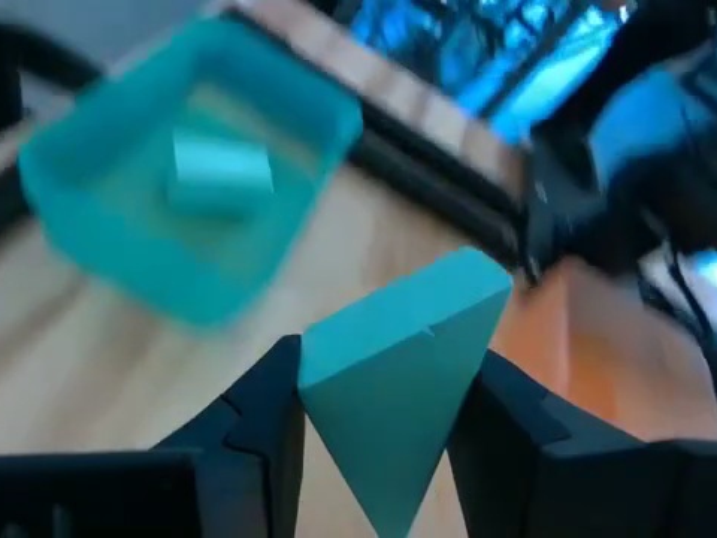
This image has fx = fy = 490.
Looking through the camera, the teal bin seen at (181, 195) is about 0.284 m away.
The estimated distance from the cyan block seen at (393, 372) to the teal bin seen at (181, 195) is 0.241 m.
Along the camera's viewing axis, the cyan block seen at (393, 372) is 0.080 m out.
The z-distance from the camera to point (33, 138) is 0.202 m.
